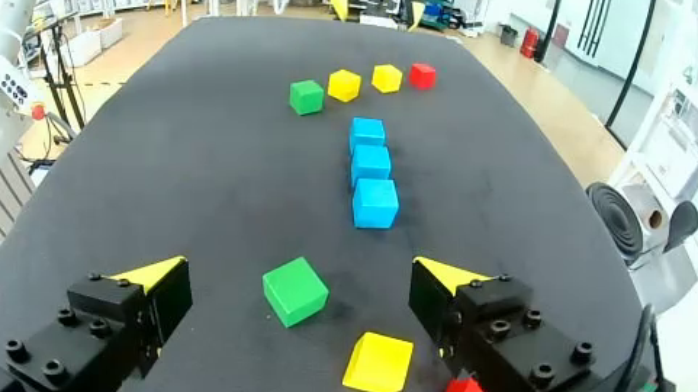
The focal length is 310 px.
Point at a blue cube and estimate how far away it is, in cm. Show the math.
Pixel: (375, 195)
Opposite edges: (375, 180), (375, 228)
Size in pixels = 228 - 180 = 48 px
Physical size ≈ 3.9 cm
Distance from the camera = focal length × physical size / size in pixels = 310 × 3.9 / 48 = 25.2 cm
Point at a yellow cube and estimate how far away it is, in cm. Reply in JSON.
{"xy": [378, 369], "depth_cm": 13.2}
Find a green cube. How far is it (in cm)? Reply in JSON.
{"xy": [293, 289], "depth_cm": 16.9}
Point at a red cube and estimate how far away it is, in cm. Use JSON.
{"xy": [423, 74], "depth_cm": 44.2}
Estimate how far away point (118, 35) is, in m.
2.65
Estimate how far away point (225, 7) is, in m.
3.31
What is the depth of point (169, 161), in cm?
28.8
